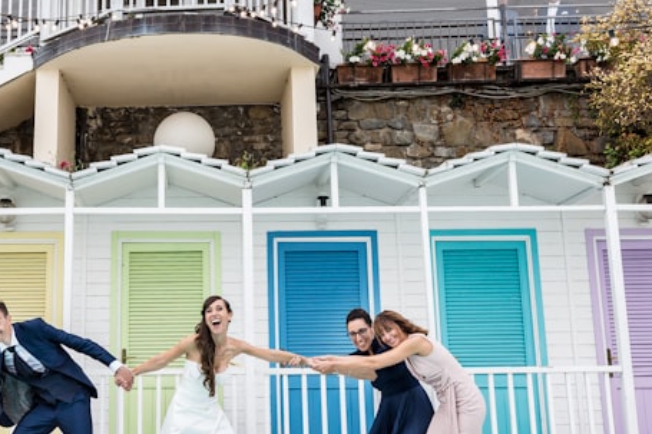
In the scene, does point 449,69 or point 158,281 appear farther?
point 449,69

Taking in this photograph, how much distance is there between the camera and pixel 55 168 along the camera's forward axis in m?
7.21

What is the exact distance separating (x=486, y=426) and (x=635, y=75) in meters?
4.72

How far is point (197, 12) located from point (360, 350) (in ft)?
15.9

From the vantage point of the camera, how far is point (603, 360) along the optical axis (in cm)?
887

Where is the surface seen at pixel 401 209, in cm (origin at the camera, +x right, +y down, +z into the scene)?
(62, -6, 766)

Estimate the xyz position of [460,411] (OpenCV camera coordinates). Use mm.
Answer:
(818, 1214, 5796)

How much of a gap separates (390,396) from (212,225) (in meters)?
3.27

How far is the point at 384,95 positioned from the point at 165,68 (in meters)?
2.85

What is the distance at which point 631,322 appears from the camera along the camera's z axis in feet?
29.8

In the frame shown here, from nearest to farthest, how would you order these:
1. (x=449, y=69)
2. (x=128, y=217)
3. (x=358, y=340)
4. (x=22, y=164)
(x=358, y=340) < (x=22, y=164) < (x=128, y=217) < (x=449, y=69)

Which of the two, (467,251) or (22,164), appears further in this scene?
(467,251)

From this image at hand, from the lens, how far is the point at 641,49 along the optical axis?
11.0 m

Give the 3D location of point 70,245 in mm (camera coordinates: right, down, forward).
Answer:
(-2116, 242, 7185)

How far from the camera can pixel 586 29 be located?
11672 mm

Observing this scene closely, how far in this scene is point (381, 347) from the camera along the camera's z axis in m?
6.03

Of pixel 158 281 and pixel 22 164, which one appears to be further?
pixel 158 281

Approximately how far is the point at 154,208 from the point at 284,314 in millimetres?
1975

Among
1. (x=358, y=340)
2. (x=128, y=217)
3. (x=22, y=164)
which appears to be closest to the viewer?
(x=358, y=340)

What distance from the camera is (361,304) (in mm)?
8809

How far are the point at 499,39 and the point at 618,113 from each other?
5.83 feet

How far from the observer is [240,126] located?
431 inches

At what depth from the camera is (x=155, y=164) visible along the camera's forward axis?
23.8ft
